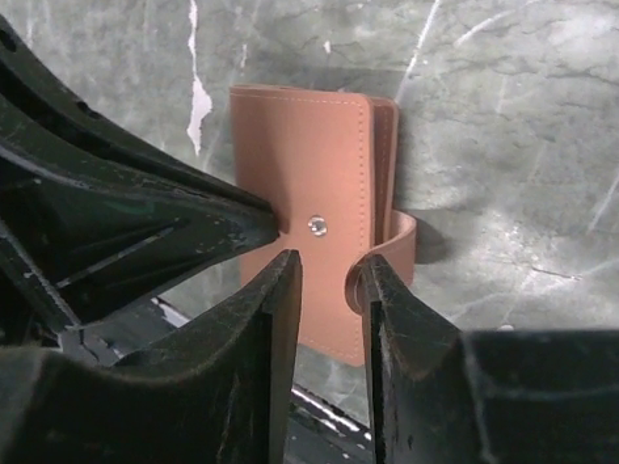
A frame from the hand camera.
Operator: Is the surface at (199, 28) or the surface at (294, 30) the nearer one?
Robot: the surface at (294, 30)
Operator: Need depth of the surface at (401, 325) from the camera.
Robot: 3.4 in
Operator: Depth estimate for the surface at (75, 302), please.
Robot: 7.5 in
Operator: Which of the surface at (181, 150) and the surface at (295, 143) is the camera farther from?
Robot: the surface at (181, 150)
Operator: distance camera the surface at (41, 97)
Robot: 6.8 in
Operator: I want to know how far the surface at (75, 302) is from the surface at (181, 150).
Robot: 4.3 in
